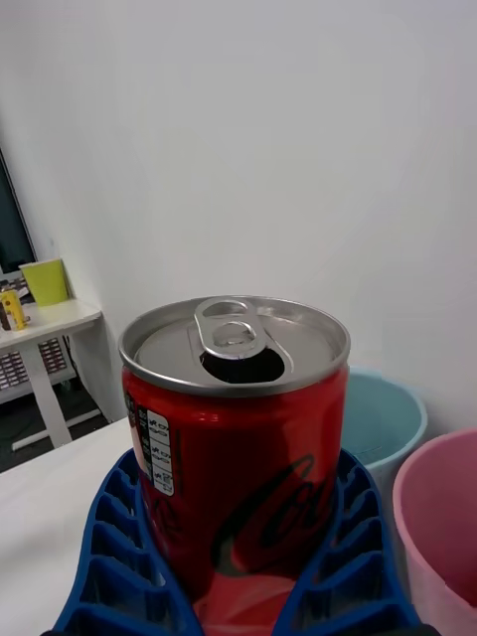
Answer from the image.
Question: Find which of the spot at pixel (421,343) and the spot at pixel (65,493) lies farther from the camera.
Answer: the spot at pixel (65,493)

Question: How far do you reckon the spot at pixel (414,264) is from the spot at pixel (421,343)?
Answer: roughly 6.8cm

Question: am i right that the spot at pixel (147,263) is further from camera than the spot at pixel (414,264)
Answer: yes

